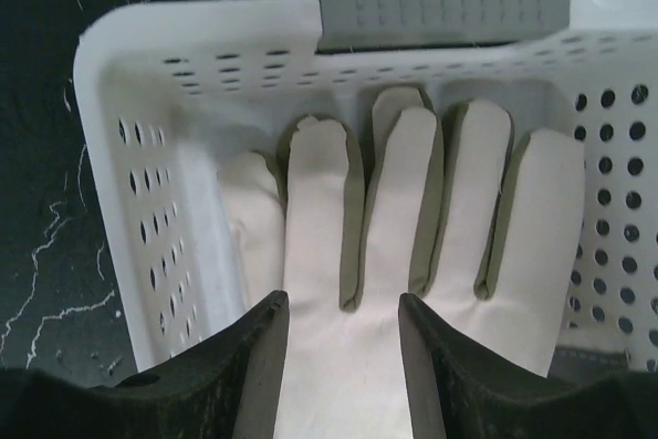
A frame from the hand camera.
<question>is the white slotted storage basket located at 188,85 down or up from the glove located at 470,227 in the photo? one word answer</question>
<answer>up</answer>
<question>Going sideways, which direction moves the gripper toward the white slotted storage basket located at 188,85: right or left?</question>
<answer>left</answer>
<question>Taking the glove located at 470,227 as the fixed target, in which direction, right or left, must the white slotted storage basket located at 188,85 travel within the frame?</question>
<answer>right</answer>
